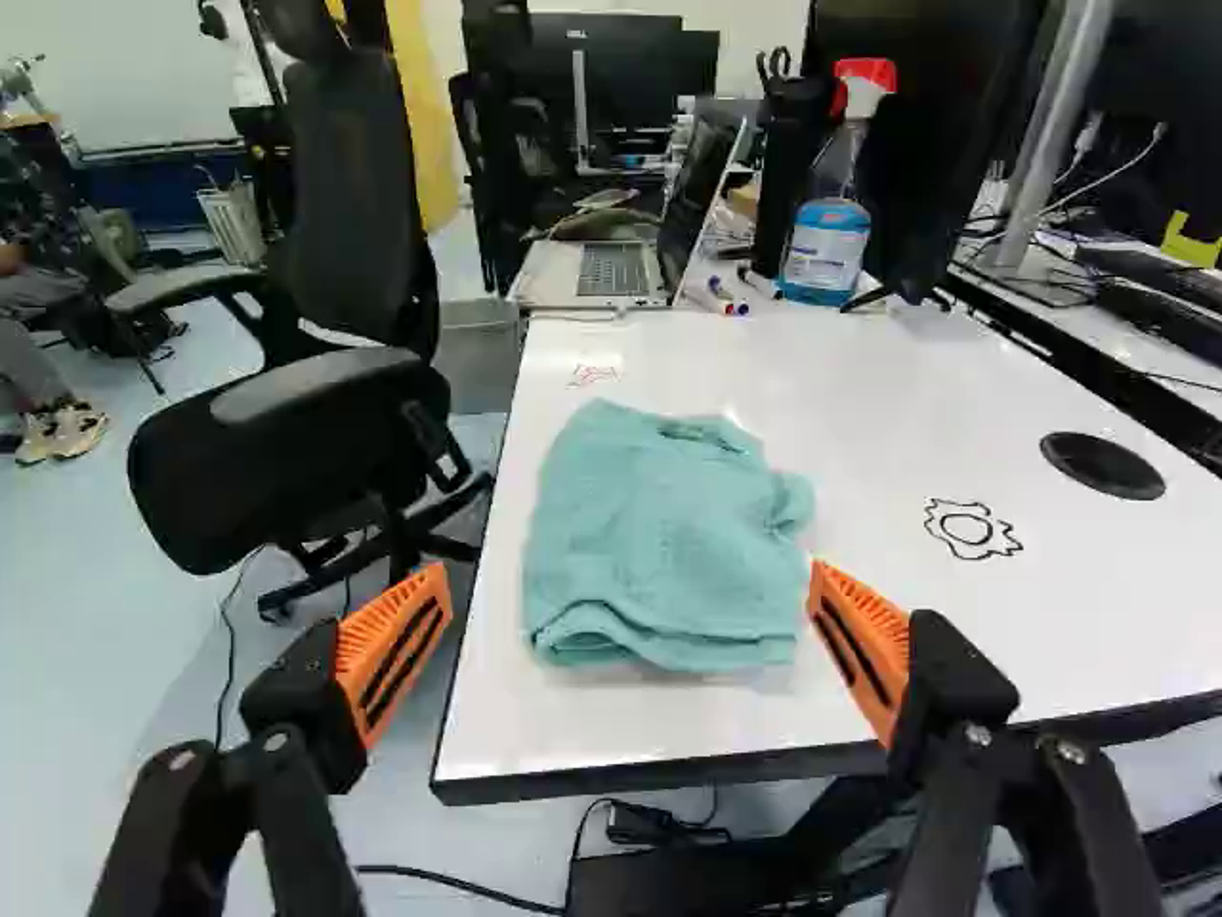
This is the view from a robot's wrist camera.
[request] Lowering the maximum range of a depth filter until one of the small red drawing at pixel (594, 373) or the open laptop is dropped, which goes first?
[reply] the open laptop
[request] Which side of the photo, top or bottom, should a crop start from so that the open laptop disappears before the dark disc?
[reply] top
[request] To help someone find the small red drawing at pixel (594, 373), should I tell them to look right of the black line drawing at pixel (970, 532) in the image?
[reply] no
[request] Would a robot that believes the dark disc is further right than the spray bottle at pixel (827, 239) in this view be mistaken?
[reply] no
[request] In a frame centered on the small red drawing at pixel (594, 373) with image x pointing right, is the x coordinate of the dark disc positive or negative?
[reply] positive
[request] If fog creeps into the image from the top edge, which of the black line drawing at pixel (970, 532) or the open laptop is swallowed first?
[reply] the open laptop
